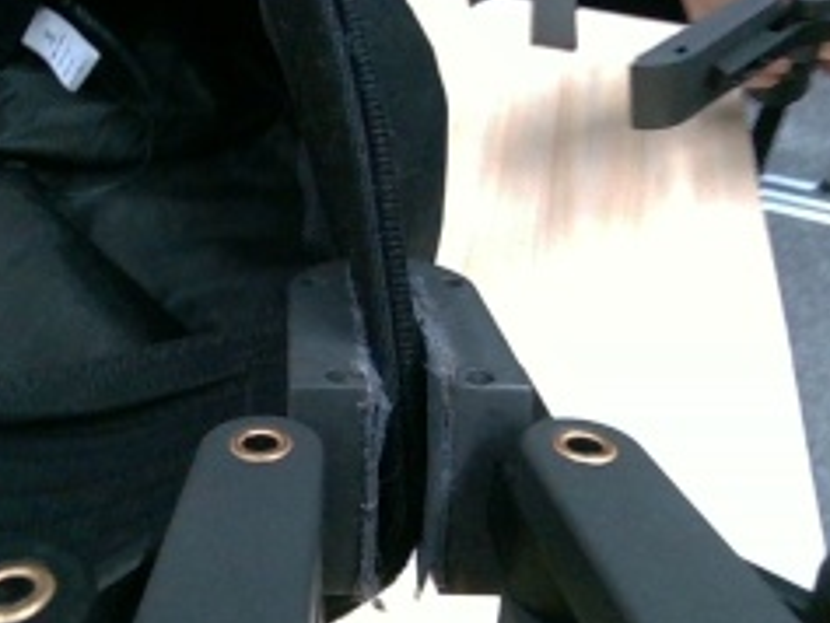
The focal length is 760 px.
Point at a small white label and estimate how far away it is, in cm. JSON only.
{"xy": [68, 54], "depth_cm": 27.3}
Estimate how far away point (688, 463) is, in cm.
21.6
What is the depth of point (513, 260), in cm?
26.5
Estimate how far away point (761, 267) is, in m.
0.267
